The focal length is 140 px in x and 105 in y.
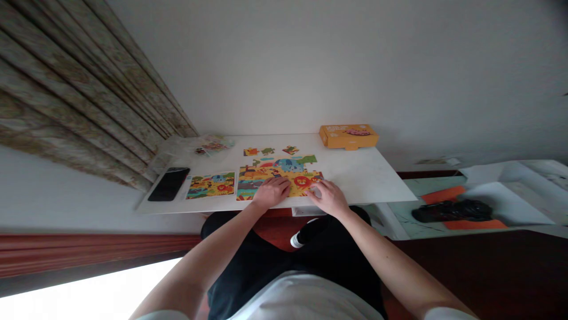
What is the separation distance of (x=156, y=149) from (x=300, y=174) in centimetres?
53.5

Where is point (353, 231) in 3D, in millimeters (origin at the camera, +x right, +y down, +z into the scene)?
(181, 237, 348)

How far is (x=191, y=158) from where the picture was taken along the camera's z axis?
55.8 centimetres

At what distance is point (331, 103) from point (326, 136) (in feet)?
1.253

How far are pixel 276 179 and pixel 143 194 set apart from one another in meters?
0.451

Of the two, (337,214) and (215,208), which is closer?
(337,214)

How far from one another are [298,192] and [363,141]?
1.384ft

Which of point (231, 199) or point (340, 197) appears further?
point (231, 199)

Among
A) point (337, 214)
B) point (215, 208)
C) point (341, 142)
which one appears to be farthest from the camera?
point (341, 142)

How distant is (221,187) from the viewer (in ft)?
1.574

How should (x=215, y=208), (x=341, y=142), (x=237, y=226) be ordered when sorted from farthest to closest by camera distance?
(x=341, y=142), (x=215, y=208), (x=237, y=226)

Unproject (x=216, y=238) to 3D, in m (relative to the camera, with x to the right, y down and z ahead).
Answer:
(-0.136, 0.217, 0.290)

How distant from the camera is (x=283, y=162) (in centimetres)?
56.7

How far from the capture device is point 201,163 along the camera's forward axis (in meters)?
0.553

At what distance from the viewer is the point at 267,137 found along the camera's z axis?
27.41 inches

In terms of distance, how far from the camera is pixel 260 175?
518 mm

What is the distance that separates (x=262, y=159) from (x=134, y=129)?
1.328ft

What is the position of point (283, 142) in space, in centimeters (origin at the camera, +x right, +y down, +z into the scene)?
(1.0, -11.8, 66.3)

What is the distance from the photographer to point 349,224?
357mm

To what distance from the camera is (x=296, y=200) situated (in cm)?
45.8

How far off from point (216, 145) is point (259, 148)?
0.189m

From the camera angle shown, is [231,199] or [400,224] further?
[400,224]

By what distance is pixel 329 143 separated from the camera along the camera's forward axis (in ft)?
1.981
